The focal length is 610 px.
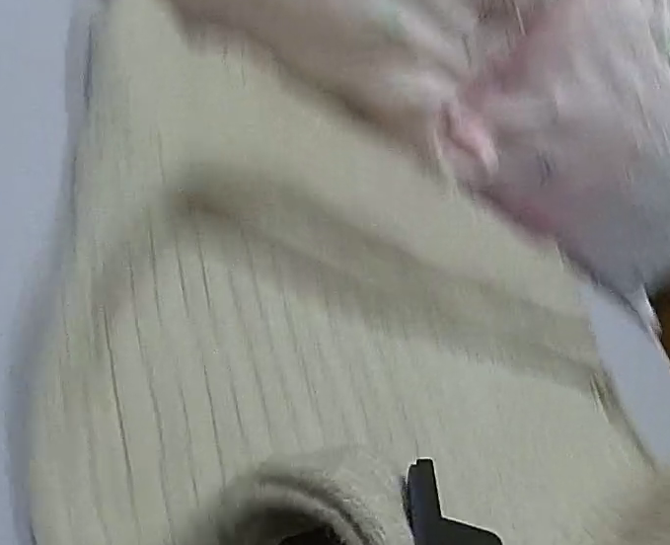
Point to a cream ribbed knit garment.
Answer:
(295, 329)

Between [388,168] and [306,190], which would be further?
[388,168]

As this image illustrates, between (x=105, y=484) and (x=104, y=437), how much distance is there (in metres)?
0.02

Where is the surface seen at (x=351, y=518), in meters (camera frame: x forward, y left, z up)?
(0.092, -0.002, -0.039)

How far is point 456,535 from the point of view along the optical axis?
0.09 metres

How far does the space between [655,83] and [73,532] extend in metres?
0.64

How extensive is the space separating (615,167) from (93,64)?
0.52 m

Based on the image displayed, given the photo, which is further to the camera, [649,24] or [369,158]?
[649,24]

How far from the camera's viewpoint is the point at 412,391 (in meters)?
0.29

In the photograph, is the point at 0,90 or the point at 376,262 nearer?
the point at 0,90

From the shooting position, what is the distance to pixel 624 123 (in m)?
0.57

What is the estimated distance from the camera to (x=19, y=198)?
20.1 centimetres

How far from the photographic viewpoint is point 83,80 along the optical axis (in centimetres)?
27.1

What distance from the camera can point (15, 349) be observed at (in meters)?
0.17

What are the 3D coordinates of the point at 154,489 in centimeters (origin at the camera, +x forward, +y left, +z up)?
(15.4, 5.0, -5.8)

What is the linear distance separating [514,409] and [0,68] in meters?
0.33

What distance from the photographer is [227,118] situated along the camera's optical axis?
0.33 metres

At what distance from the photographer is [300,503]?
99 millimetres
